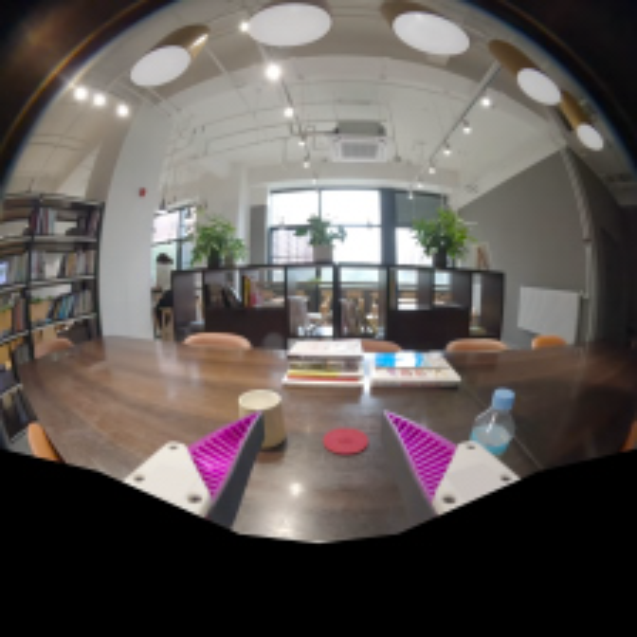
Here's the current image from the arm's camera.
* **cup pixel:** [274, 425]
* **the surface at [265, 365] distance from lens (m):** 0.88
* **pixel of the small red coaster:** [345, 442]
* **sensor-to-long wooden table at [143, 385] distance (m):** 0.62
